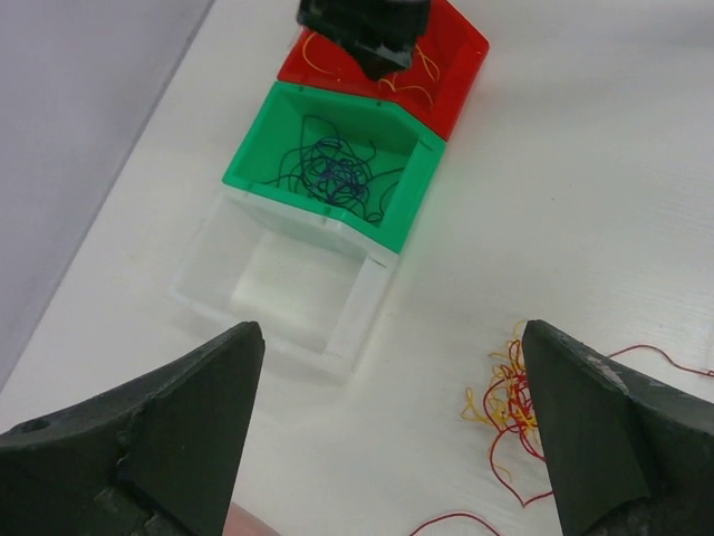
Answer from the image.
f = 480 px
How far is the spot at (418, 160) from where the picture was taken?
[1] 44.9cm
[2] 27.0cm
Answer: 1
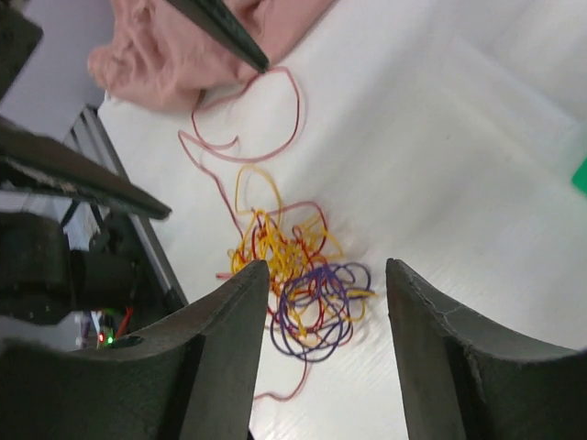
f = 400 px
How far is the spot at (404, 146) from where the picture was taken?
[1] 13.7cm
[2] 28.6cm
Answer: 2
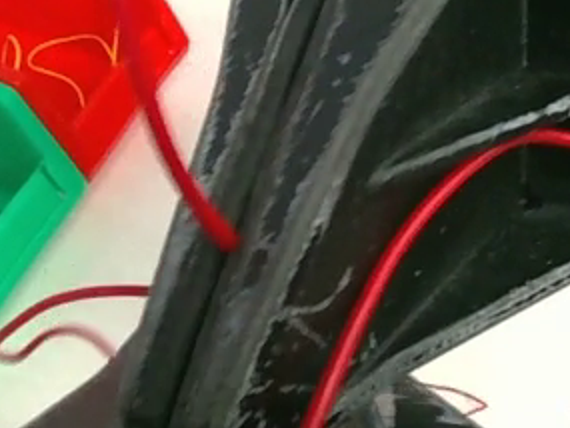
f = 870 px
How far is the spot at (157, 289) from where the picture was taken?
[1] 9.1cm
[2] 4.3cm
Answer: 1
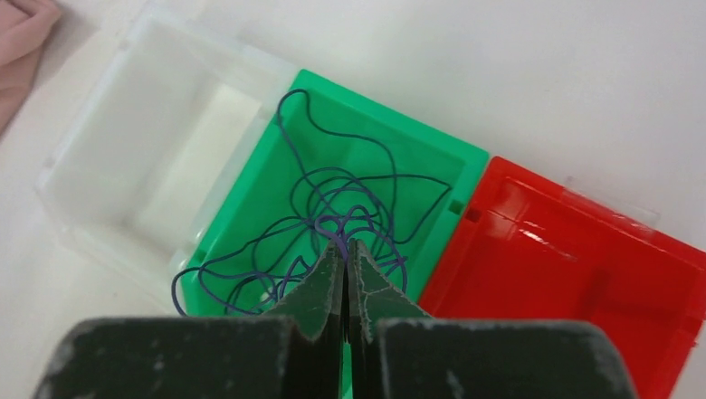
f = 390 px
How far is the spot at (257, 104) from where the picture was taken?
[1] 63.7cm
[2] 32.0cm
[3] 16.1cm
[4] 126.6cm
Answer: 2
